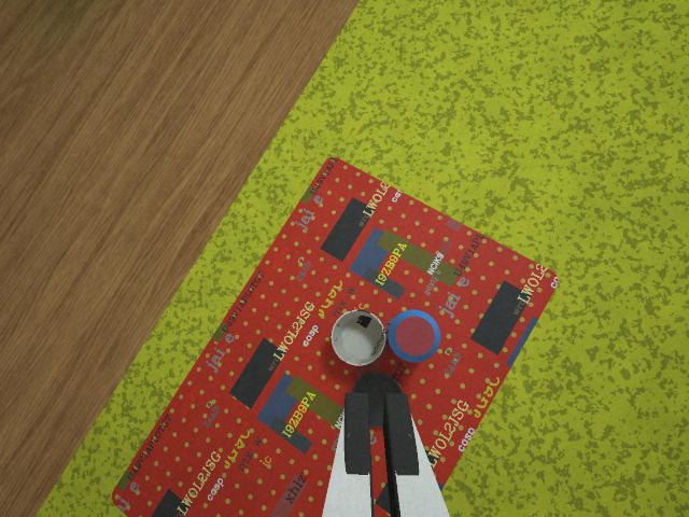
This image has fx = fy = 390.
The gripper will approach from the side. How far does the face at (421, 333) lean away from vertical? 90 degrees
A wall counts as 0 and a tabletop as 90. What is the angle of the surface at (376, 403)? 90 degrees
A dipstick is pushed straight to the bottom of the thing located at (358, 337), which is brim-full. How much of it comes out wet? 3.9 cm
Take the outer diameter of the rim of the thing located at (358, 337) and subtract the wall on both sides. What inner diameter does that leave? 5.4 cm
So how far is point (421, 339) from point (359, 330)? 15.5 cm
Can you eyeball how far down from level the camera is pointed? 76 degrees
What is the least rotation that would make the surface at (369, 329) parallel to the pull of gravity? 90 degrees
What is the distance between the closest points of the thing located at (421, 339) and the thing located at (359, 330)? 0.5 cm
